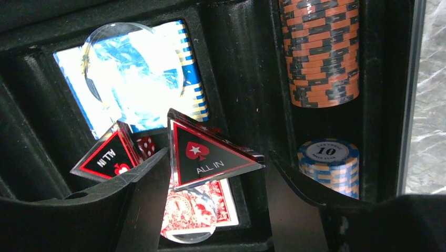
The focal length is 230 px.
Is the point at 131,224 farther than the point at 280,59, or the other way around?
the point at 280,59

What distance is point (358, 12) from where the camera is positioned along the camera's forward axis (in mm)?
113

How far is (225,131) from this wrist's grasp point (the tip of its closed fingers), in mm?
20

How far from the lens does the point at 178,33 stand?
13.4 centimetres

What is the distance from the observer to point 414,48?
0.107 m

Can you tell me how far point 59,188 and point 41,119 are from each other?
0.272 ft

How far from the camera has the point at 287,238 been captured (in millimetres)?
91

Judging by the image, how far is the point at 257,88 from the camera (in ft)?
0.540

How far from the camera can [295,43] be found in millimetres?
122

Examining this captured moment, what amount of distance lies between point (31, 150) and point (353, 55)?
0.267m

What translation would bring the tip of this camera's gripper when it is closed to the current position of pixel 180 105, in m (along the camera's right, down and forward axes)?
(-0.025, -0.032, 0.004)

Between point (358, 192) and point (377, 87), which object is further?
point (358, 192)

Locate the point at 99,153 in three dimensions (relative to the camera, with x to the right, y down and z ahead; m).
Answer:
(-0.096, 0.021, 0.170)

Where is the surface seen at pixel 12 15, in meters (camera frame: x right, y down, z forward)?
(-0.112, -0.057, 0.118)

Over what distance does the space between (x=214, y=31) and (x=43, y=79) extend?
0.135m

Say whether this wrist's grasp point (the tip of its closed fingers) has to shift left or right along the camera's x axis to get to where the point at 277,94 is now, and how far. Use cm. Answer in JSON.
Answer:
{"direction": "right", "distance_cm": 3.9}

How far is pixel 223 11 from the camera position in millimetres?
141

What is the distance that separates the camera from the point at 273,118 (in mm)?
169

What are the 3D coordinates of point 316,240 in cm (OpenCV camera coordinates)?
(2.5, 3.2, 6.3)

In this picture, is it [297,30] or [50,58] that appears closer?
[297,30]

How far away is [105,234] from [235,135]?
0.391 ft

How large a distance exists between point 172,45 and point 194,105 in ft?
0.131

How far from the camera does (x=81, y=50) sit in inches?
5.63

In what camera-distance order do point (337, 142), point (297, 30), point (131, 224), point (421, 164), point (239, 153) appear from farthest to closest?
point (421, 164) > point (337, 142) > point (239, 153) > point (297, 30) > point (131, 224)

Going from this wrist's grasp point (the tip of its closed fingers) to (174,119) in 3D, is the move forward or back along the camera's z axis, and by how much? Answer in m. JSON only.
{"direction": "back", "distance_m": 0.025}

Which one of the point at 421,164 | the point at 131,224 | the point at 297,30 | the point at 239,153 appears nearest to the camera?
the point at 131,224
